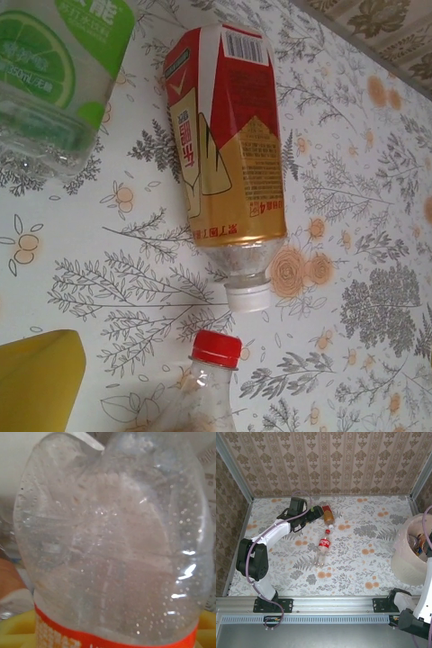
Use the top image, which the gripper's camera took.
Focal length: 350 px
Does the red-and-gold-labelled bottle at (230, 144) surpass 0.03 m in width? Answer yes or no.
Yes.
Measure the red-and-gold-labelled bottle at (230, 144) for me, longest side. Answer in m. No need to be exact. Leave out the unit.
0.18
hey which is further back, the Coca-Cola bottle at (207, 378) or the red-and-gold-labelled bottle at (230, 144)
Coca-Cola bottle
